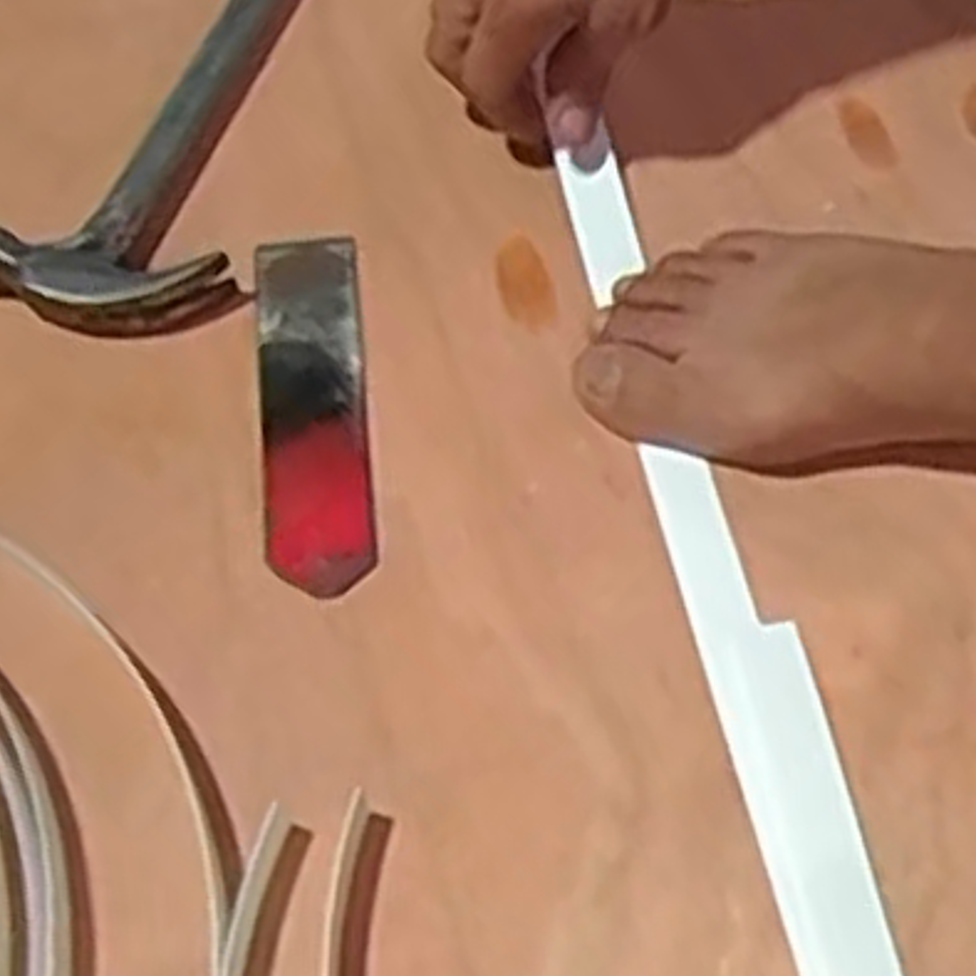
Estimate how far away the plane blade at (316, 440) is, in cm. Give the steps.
Edge pixels: (301, 240), (325, 599)
Real span ~ 13.2 cm
Apparent span = sqrt((325 - 301)**2 + (599 - 240)**2) = 360 px
Focal length ~ 1620 px
Depth = focal length * real span / apparent span = 1620 * 13.2 / 360 = 59.4 cm
